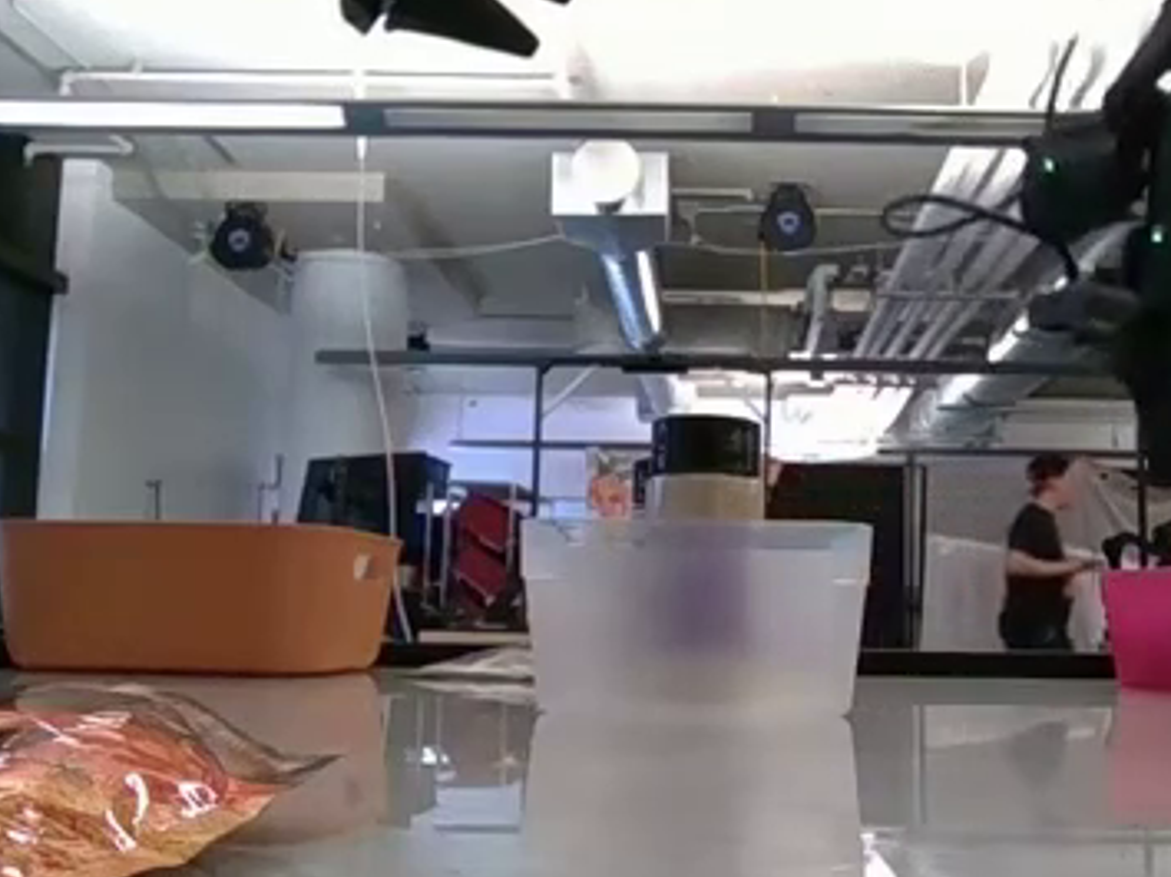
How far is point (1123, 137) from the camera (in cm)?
62.9
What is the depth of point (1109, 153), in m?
0.621
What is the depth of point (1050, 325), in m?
0.575
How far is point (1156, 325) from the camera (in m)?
0.583
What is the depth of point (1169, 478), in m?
0.605
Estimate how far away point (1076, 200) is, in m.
0.642
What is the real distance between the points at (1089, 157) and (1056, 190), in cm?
2.6
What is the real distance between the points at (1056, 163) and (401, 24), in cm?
37.9
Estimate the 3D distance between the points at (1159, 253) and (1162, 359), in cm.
6.5
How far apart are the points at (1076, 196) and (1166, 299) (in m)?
0.093
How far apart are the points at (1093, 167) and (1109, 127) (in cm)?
3.1
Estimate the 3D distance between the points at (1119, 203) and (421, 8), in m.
0.407
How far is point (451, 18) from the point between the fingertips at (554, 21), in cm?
5.7
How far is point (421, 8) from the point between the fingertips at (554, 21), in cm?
7.0
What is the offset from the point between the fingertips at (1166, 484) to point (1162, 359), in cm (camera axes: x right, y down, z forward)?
-1.7, -6.6, -3.8
